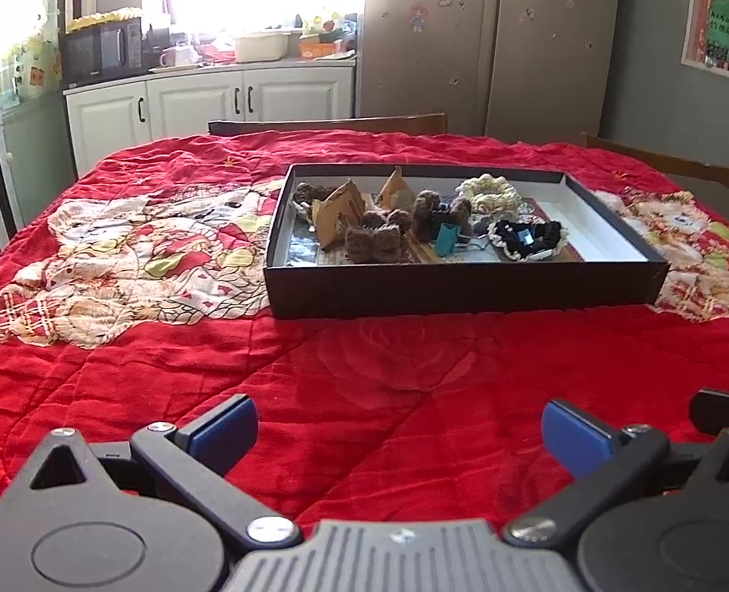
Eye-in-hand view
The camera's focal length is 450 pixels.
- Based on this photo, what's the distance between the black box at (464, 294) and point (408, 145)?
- 0.415 meters
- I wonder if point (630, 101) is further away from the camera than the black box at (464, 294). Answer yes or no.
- Yes
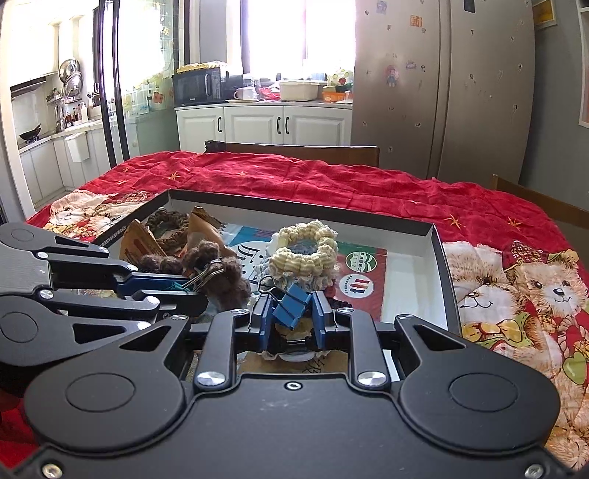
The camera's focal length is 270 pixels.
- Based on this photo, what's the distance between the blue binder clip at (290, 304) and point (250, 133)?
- 1.799 meters
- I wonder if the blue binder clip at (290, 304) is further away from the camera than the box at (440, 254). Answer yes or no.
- No
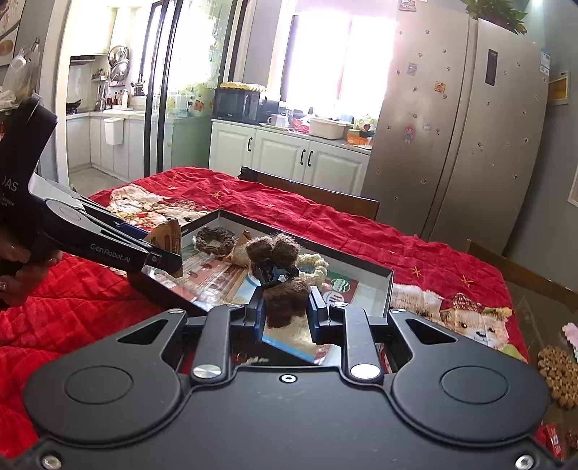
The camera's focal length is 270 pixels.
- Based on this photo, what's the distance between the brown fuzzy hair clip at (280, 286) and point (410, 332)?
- 0.073 meters
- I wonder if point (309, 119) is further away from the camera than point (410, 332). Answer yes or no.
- Yes
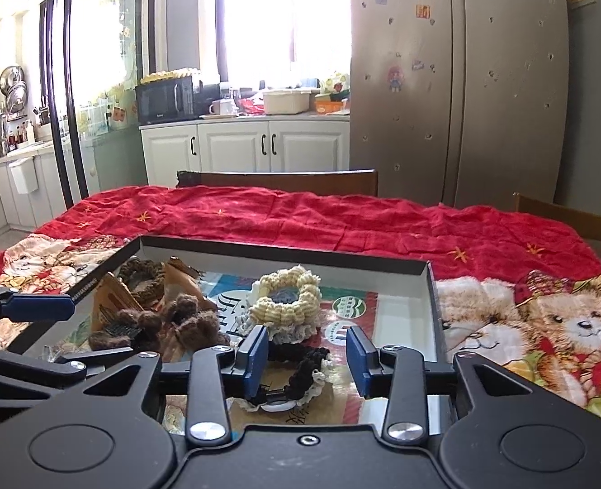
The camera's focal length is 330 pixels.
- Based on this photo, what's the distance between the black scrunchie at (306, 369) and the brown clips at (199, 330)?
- 0.078 meters
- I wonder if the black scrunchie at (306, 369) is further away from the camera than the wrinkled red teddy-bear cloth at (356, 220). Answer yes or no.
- No
